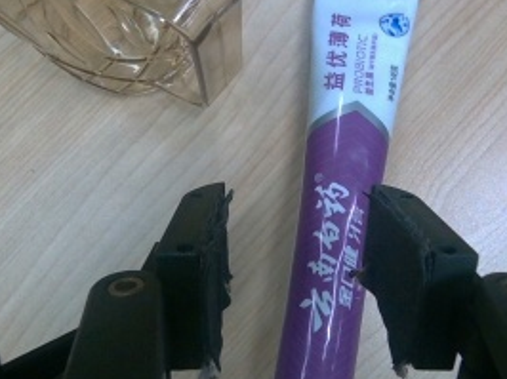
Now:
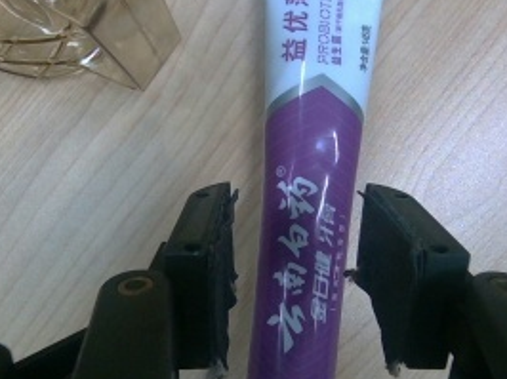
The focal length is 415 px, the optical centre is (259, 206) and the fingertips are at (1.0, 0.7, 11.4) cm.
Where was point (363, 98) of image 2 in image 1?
[389, 122]
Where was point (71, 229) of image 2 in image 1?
[130, 221]
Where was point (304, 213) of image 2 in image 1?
[336, 213]
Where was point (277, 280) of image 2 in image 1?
[310, 269]
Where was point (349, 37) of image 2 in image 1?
[380, 73]
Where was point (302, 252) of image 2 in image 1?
[333, 245]
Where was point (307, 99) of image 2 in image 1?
[344, 120]
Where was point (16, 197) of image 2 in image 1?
[86, 190]
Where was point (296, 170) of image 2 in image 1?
[332, 177]
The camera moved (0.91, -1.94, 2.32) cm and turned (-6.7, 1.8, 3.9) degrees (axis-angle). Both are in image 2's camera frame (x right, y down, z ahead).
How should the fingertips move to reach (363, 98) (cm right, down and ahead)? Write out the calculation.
Same point in image 1: (389, 122)
Lens distortion: small
With the camera's turn undone = (389, 122) rotated by (6.7, -1.8, -3.9) degrees = (371, 63)
Parallax in y = 63 - 98 = -35 px
Pixels from centre = 63 - 206 = -143 px
Depth = (focal length * move down - pixels from centre * move ahead) / parallax = (415 * (-1.94) - (-143) * 2.32) / (-35) = (-805.1 - (-331.76)) / (-35) = -473.34 / (-35) = 13.5 cm
Right of the camera = (x - centre x) * depth / focal length = (363 - 259) * 13.5 / 415 = 3.4 cm
Down from the camera = (y - centre y) * depth / focal length = (98 - 206) * 13.5 / 415 = -3.5 cm
Offset = (right, down, depth) - fingertips = (3.4, -3.5, 13.5) - (1.0, 0.7, 11.4) = (2.4, -4.2, 2.1) cm
Is that point where the fingertips would close? no
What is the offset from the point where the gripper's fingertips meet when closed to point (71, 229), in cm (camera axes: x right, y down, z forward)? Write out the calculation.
Same point in image 1: (130, 221)
Lens distortion: small
With the camera's turn undone = (130, 221) rotated by (6.7, -1.8, -3.9) degrees = (115, 182)
Parallax in y = 182 - 229 = -47 px
Pixels from centre = 182 - 206 = -24 px
Depth = (focal length * move down - pixels from centre * move ahead) / parallax = (415 * (-1.94) - (-24) * 2.32) / (-47) = (-805.1 - (-55.68)) / (-47) = -749.42 / (-47) = 15.9 cm
Right of the camera = (x - centre x) * depth / focal length = (71 - 259) * 15.9 / 415 = -7.2 cm
Down from the camera = (y - centre y) * depth / focal length = (229 - 206) * 15.9 / 415 = 0.9 cm
Offset = (right, down, depth) - fingertips = (-7.2, 0.9, 15.9) - (1.0, 0.7, 11.4) = (-8.2, 0.2, 4.5) cm
Is that point where the fingertips would close? no
